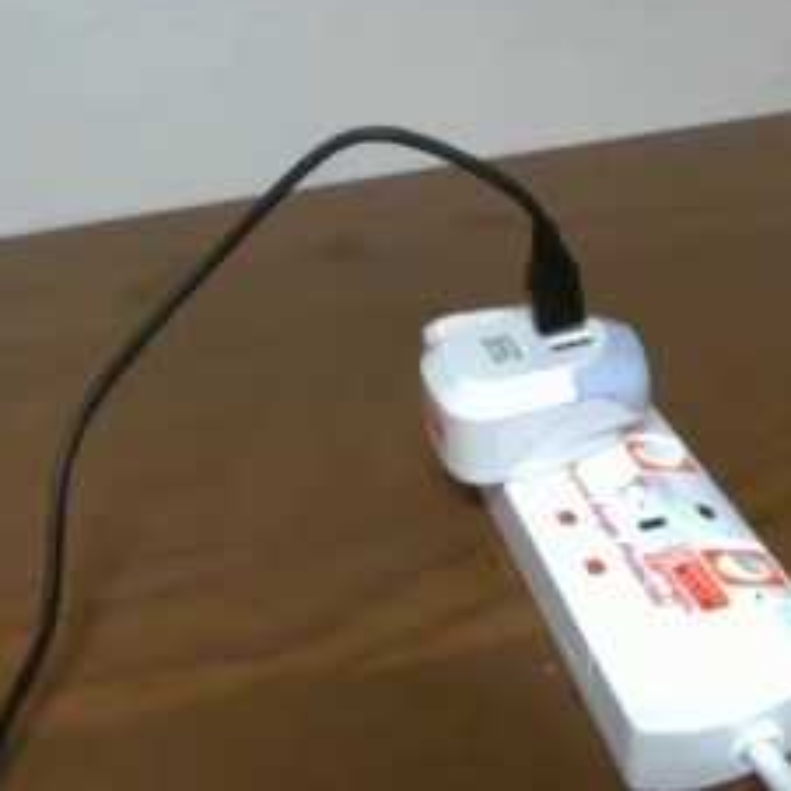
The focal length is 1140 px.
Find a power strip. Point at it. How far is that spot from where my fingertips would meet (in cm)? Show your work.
Where the fingertips would meet: at (407, 772), depth: about 9.5 cm
Power strip: at (712, 670), depth: about 28.6 cm
Ahead = object depth - fingertip depth = 28.6 - 9.5 = 19.1 cm
Right of the fingertips: about 7.7 cm
Down from the fingertips: about 4.5 cm
Total distance = sqrt(ahead^2 + right^2 + down^2) = sqrt(19.1^2 + 7.7^2 + 4.5^2) = 21.1 cm
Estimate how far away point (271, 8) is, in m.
0.579
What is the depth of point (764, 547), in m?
0.329
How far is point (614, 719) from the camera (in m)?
0.288
